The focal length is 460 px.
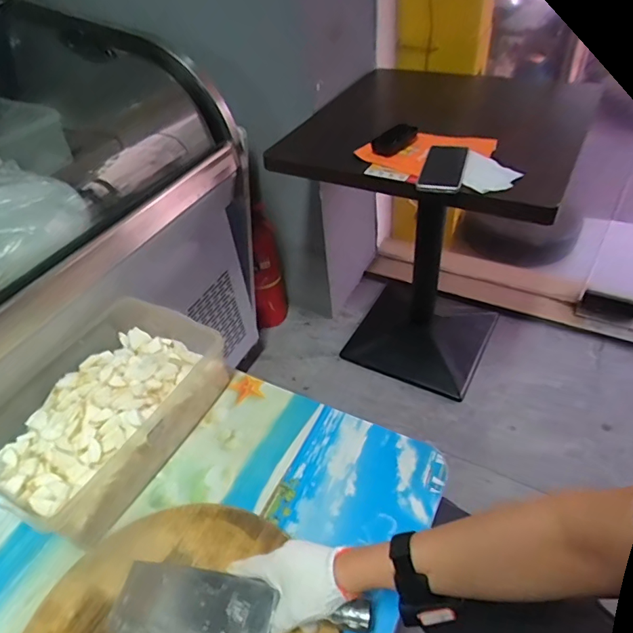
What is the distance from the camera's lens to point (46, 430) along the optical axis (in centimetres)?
72.6

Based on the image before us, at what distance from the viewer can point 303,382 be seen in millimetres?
1475

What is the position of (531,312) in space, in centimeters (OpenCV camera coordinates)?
(70.5, -1.4, 152.8)

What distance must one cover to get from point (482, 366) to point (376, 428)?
0.772 meters

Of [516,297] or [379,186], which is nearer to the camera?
[379,186]

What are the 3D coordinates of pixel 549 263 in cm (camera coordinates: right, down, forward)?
(91.4, -20.8, 181.9)

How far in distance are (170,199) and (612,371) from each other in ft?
4.311

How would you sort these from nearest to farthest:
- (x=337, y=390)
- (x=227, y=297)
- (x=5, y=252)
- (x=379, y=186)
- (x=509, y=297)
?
(x=5, y=252), (x=379, y=186), (x=227, y=297), (x=337, y=390), (x=509, y=297)

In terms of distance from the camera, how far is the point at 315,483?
0.693m

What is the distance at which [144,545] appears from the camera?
2.038 ft

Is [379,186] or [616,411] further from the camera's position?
[616,411]

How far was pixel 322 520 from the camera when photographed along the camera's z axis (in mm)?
653

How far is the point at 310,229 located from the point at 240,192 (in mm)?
322

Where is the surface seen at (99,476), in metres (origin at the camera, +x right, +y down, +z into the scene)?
(-0.299, 0.220, 0.640)

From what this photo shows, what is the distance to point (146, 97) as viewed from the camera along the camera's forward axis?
40.78 inches

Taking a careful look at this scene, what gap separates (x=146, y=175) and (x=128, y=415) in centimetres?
76.7

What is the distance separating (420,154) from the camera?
0.946 meters

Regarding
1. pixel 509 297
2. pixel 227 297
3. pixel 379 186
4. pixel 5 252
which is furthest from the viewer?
pixel 509 297

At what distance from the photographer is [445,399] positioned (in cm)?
135.4

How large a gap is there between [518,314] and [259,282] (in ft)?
2.796

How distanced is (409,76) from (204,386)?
1085 millimetres

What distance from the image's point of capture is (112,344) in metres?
0.943

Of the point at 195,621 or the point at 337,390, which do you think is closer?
the point at 195,621
